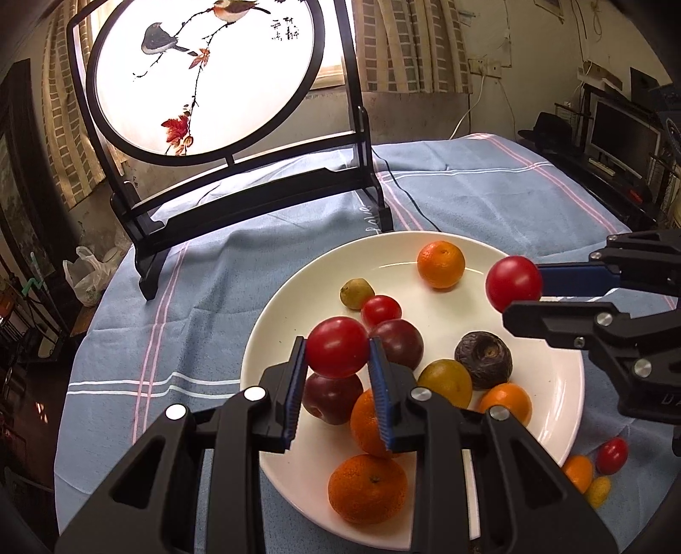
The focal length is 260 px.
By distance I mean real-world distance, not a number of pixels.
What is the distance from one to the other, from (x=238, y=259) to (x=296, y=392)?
0.255m

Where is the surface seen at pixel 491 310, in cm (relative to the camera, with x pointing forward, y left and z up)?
(20.1, -13.6, -2.6)

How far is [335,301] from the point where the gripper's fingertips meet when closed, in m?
0.101

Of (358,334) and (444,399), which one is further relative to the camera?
(358,334)

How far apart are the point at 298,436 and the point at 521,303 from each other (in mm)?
154

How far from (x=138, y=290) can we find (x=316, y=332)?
13.51 inches

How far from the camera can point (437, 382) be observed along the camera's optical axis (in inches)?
5.40

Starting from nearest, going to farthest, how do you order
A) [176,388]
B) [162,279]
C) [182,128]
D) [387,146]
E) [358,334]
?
[358,334] < [176,388] < [182,128] < [162,279] < [387,146]

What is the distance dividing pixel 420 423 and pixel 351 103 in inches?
12.79

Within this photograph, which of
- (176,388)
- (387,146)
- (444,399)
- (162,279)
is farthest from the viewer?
(387,146)

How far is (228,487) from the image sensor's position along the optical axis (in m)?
0.041

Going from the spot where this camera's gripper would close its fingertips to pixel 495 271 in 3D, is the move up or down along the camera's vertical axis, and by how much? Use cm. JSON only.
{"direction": "up", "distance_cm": 3.9}

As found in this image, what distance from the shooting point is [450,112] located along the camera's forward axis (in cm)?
84.4

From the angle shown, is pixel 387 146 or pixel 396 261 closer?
pixel 396 261

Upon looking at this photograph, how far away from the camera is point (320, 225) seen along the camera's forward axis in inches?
13.61

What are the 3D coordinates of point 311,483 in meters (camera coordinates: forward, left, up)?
(0.122, 0.015, -0.122)

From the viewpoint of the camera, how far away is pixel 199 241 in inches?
14.11

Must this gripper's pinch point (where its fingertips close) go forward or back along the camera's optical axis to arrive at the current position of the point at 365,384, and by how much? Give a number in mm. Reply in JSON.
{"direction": "forward", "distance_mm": 48}

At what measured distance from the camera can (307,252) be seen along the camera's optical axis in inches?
12.17

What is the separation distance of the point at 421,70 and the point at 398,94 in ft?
0.626

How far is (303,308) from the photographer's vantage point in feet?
0.723

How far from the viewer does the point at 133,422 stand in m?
0.166

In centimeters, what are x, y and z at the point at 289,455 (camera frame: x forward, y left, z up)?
(13.7, 3.0, -11.1)

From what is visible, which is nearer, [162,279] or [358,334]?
[358,334]

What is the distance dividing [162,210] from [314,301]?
47.4 centimetres

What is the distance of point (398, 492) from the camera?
0.100 m

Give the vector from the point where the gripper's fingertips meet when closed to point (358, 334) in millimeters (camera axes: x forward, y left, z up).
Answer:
(-17, -10, 11)
